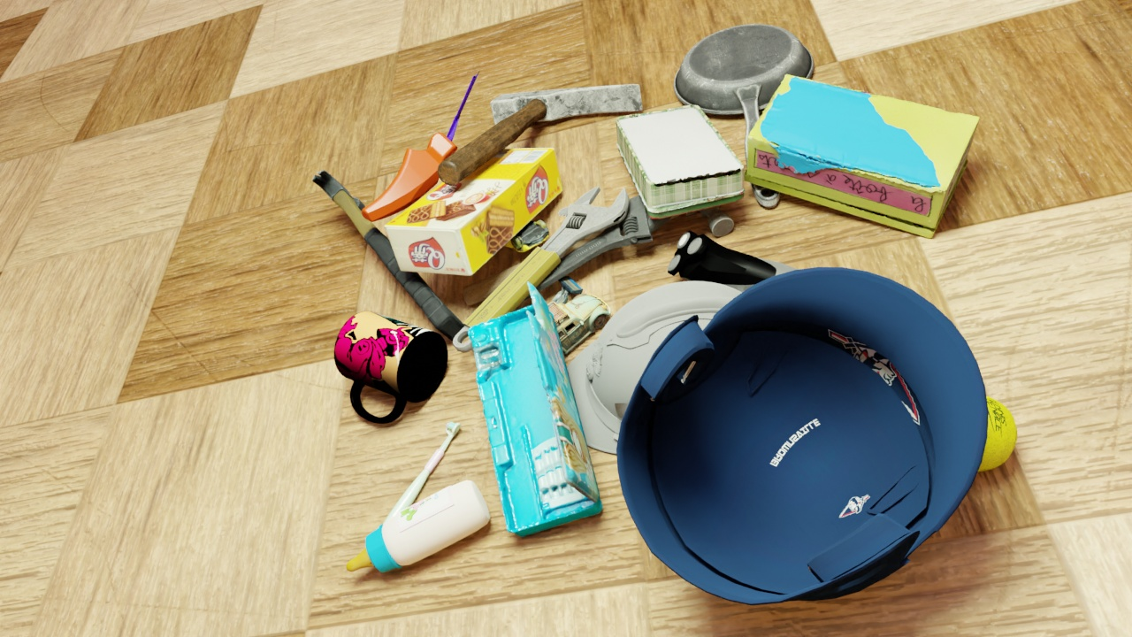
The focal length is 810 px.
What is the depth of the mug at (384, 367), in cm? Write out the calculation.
Edges: (334, 361), (448, 361)
Physical size across the line of sight ≈ 12.8 cm
Size in the image = 448 - 334 = 114 px
Depth = focal length × physical size / size in the image = 810 × 12.8 / 114 = 90.9 cm
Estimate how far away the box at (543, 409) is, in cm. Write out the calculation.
Edges: (530, 284), (591, 516)
Physical size across the line of sight ≈ 23.1 cm
Size in the image = √((591 - 530)² + (516 - 284)²) = 240 px
Depth = focal length × physical size / size in the image = 810 × 23.1 / 240 = 78.0 cm
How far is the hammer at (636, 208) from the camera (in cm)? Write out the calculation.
Edges: (463, 293), (731, 218)
Physical size across the line of sight ≈ 33.8 cm
Size in the image = √((731 - 463)² + (293 - 218)²) = 278 px
Depth = focal length × physical size / size in the image = 810 × 33.8 / 278 = 98.5 cm
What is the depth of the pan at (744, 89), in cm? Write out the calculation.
Edges: (766, 24), (766, 209)
Physical size across the line of sight ≈ 23.9 cm
Size in the image = 209 - 24 = 185 px
Depth = focal length × physical size / size in the image = 810 × 23.9 / 185 = 104.6 cm
